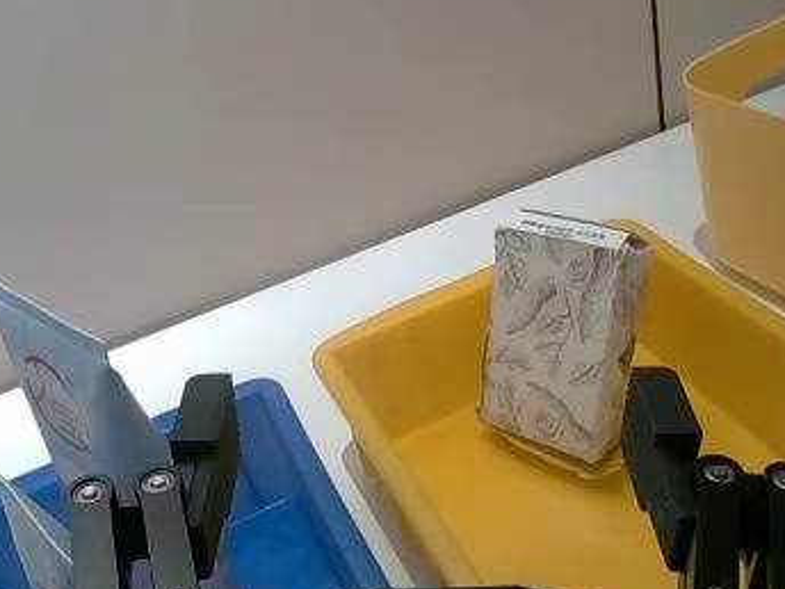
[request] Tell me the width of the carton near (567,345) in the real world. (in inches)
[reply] The carton near (567,345): about 2.7 inches.
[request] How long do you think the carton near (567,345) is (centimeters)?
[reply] My estimate is 11.0 centimeters.
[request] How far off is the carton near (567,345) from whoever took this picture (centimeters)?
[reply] 39.8 centimeters from the camera.
